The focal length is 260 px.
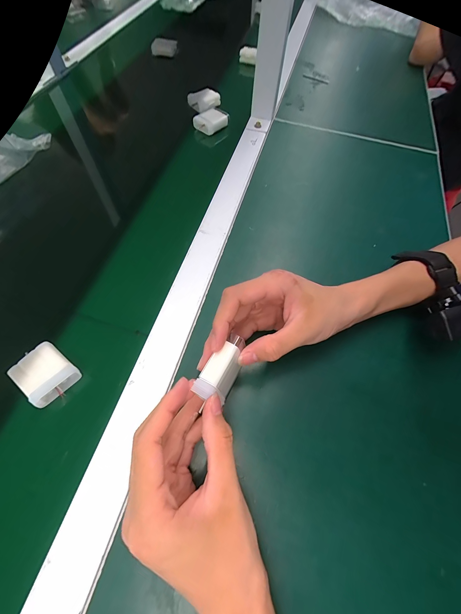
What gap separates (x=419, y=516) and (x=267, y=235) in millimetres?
321

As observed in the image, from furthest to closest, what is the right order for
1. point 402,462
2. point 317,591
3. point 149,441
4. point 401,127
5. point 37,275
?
point 37,275, point 401,127, point 402,462, point 317,591, point 149,441

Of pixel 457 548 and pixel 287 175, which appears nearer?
pixel 457 548

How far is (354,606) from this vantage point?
0.629ft

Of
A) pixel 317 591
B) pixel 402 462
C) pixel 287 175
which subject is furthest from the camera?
pixel 287 175

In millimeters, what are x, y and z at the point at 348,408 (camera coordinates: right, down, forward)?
(118, 101, 257)

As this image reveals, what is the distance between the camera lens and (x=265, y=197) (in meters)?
0.381

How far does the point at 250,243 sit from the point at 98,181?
2.041ft

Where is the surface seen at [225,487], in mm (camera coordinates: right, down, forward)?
(-3, 115, 165)

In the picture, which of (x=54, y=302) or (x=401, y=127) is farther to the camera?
(x=54, y=302)

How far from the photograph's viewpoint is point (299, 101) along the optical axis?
534 mm

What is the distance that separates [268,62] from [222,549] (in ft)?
1.869

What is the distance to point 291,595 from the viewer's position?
0.631ft

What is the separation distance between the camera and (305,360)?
0.929 feet

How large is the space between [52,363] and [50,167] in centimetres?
101.6

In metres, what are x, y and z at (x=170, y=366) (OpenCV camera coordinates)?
(-0.060, 0.060, 0.263)

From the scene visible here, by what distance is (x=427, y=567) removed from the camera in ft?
0.665

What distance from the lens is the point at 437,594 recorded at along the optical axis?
0.646 feet

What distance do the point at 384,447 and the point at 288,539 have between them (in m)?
0.118

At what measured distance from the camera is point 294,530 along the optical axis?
0.688ft

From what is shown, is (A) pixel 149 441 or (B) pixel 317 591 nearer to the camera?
(A) pixel 149 441

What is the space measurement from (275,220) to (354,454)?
28.8 centimetres

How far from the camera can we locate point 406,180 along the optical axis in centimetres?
41.4
